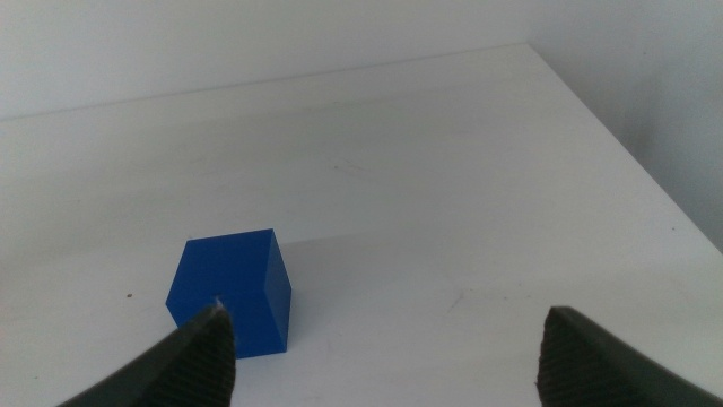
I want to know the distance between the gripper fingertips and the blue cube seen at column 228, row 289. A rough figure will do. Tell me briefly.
Estimated at 15 cm.
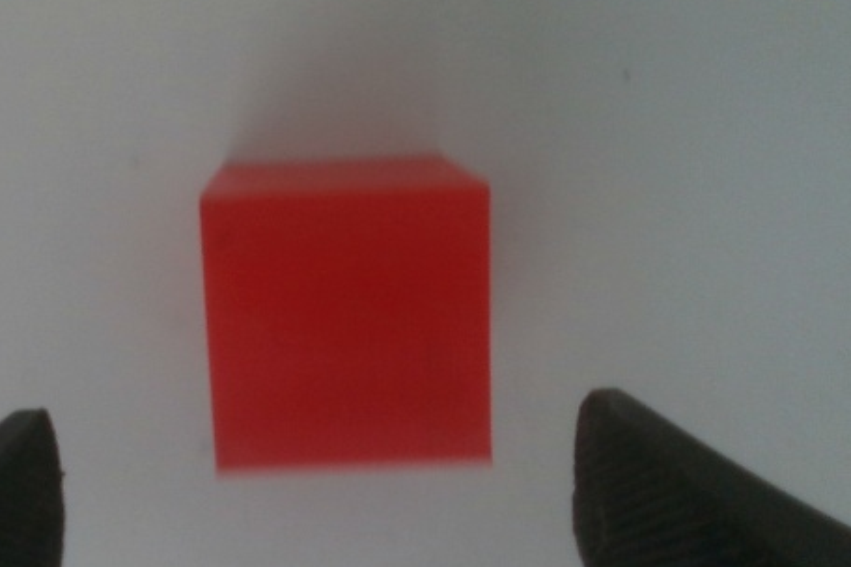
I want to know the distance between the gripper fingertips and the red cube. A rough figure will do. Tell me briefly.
Estimated at 3 cm.
